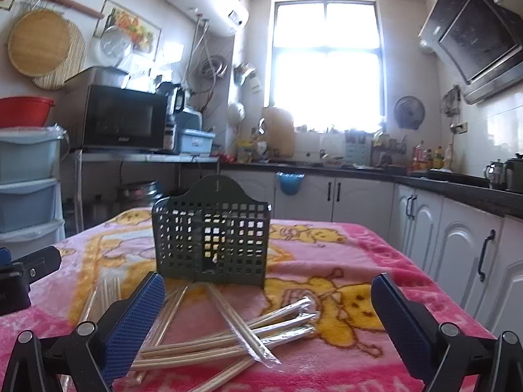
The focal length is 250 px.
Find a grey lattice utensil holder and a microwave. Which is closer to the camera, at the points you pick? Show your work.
Grey lattice utensil holder: at (210, 231), depth ≈ 36.8 cm
Microwave: at (98, 116), depth ≈ 78.7 cm
Compare the depths: 36.8 < 78.7
Closer: grey lattice utensil holder
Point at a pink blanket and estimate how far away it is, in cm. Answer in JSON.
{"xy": [343, 390], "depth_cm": 16.7}
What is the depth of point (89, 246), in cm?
44.5
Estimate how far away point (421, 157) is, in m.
1.59
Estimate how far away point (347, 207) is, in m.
1.63
